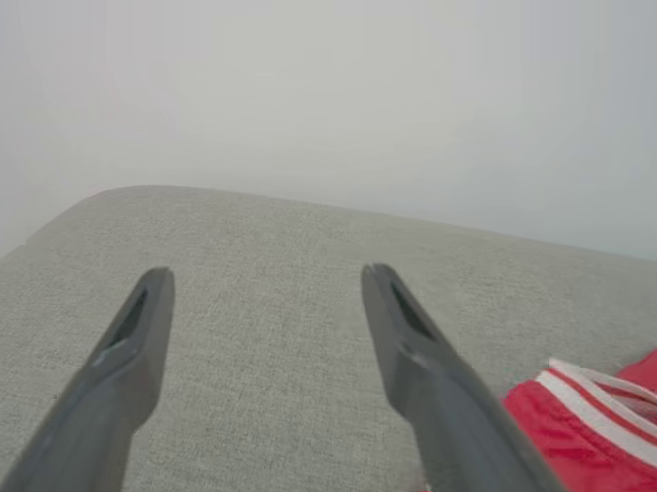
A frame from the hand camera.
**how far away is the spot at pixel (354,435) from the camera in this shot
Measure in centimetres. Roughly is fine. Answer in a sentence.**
From where the picture was taken, the spot at pixel (354,435) is about 25 centimetres away.

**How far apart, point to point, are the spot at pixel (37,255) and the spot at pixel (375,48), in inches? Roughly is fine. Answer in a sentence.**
The distance of the spot at pixel (37,255) from the spot at pixel (375,48) is about 16 inches.

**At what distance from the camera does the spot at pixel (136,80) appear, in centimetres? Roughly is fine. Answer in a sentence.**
Looking through the camera, the spot at pixel (136,80) is about 57 centimetres away.

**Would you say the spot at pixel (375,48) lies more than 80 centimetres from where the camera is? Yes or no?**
no

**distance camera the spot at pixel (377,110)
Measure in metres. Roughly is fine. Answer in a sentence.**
Measured from the camera, the spot at pixel (377,110) is 0.56 metres away.

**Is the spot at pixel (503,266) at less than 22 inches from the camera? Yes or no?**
yes

